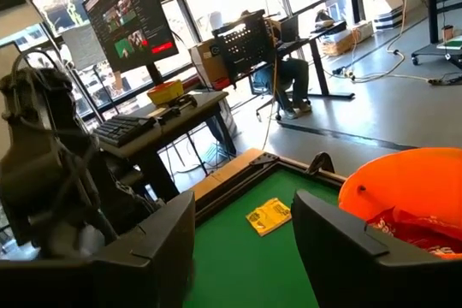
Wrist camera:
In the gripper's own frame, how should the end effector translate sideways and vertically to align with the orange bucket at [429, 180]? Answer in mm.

right: 262 millimetres, down: 103 millimetres

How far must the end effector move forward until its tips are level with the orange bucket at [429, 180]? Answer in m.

0.227 metres

